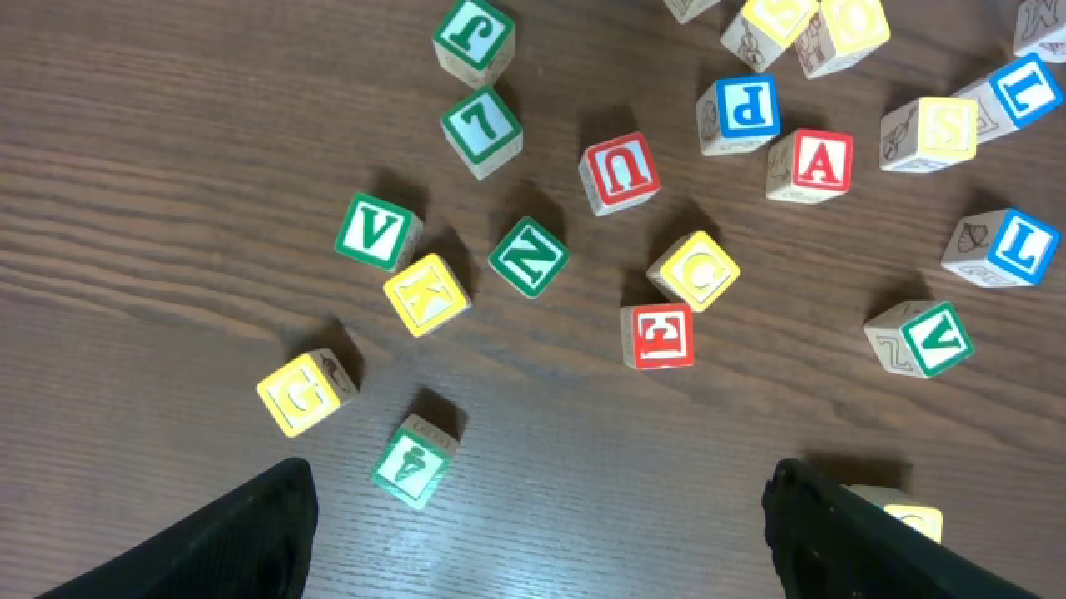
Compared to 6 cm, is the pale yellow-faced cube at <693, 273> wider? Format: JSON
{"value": false}
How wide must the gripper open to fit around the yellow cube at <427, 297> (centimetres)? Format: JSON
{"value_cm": 3.1}
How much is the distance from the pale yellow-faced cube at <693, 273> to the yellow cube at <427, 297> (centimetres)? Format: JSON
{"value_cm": 12.8}
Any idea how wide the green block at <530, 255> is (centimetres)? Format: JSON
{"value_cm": 2.9}
